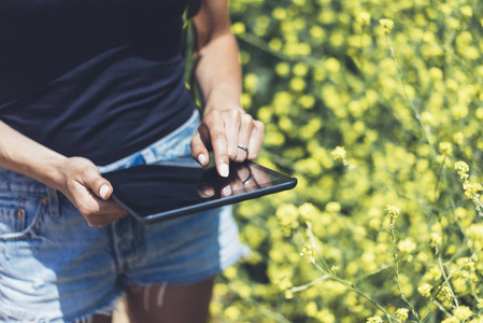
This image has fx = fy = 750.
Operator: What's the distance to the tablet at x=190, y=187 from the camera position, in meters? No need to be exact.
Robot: Depth: 0.98m.
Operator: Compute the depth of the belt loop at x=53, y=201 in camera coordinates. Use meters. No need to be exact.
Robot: It's about 1.03m away.
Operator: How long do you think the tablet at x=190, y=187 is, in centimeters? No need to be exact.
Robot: 24cm or so.
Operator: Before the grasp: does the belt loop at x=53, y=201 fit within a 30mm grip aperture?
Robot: yes
